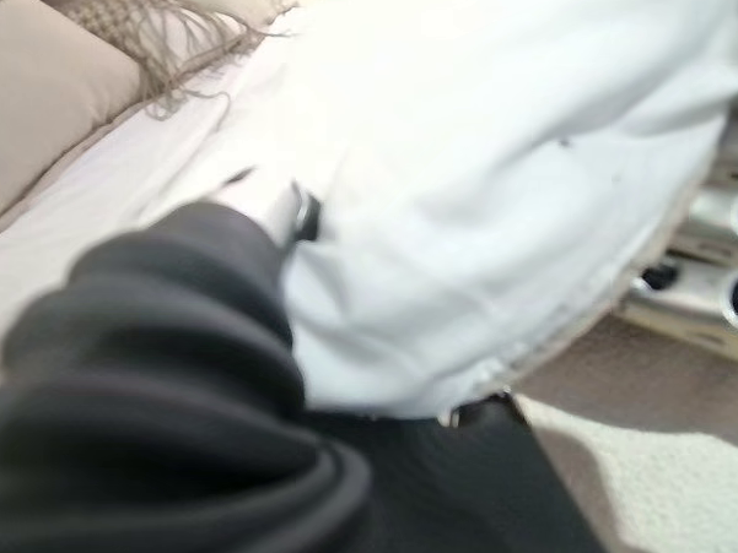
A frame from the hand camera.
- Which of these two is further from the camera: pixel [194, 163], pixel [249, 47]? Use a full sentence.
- Of pixel [194, 163] and pixel [249, 47], the one with the larger depth is pixel [249, 47].
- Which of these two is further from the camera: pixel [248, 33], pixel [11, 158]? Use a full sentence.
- Of pixel [248, 33] and pixel [11, 158], the one with the larger depth is pixel [248, 33].
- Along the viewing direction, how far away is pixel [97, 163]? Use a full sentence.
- In this image, the depth of pixel [97, 163] is roughly 667 mm.
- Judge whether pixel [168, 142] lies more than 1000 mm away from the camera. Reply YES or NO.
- NO
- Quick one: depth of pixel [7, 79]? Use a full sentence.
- Measured from the camera, pixel [7, 79] is 663 mm away.
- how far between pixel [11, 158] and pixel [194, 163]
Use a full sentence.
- From pixel [11, 158] to pixel [194, 163] it is 299 mm.
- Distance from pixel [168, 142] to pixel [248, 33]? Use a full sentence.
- Pixel [248, 33] and pixel [168, 142] sit about 606 mm from each other.
